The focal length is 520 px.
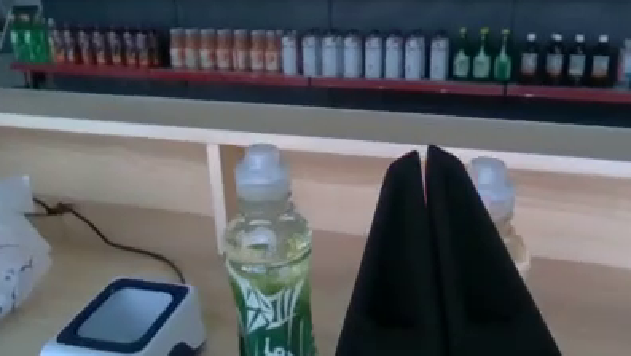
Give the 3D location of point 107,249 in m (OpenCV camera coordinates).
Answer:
(-0.265, 0.094, 0.715)

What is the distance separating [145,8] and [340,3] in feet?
3.341

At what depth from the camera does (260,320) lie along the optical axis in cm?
36.1

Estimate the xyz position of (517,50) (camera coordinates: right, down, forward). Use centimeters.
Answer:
(80.2, -50.7, 199.3)

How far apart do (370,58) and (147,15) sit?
1.237m

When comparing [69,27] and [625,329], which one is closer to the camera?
[625,329]

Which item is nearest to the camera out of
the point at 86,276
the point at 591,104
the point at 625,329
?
the point at 625,329

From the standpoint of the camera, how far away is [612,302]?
0.526 m

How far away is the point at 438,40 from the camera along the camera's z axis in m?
2.070

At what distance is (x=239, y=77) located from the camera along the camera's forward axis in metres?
2.379

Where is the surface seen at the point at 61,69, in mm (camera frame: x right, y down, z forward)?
(-1118, -482, 2508)

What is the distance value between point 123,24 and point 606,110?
234.2 centimetres

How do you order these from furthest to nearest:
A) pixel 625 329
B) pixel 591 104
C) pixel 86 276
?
1. pixel 591 104
2. pixel 86 276
3. pixel 625 329

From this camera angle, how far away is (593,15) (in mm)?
1960

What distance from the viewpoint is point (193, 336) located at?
506 mm

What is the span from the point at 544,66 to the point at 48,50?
2.132m

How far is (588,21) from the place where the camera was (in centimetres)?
197.4

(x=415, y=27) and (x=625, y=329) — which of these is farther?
(x=415, y=27)

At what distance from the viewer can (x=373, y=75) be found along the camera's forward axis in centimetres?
220.8

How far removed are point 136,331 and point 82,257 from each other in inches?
11.32

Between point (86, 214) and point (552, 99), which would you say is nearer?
point (86, 214)

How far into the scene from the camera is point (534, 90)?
1909 millimetres

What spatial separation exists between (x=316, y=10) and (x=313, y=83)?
37.7 centimetres
